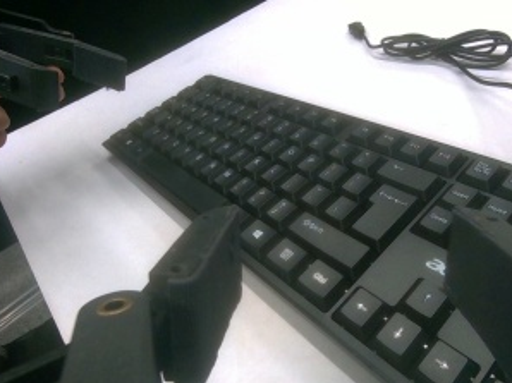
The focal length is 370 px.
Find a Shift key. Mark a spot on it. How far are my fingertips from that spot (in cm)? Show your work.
Where the fingertips would meet: at (339, 235), depth ≈ 11.2 cm
Shift key: at (342, 249), depth ≈ 17.6 cm
Forward = object depth - fingertip depth = 17.6 - 11.2 = 6.4 cm
Right of the fingertips ≈ 0.7 cm
Down from the fingertips ≈ 1.2 cm
Total distance = √(forward² + right² + down²) = √(6.4² + 0.7² + 1.2²) = 6.5 cm
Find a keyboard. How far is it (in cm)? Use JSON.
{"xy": [347, 188], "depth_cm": 20.3}
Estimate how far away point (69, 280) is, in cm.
23.5
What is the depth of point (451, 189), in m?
0.18
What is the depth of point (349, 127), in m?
0.25
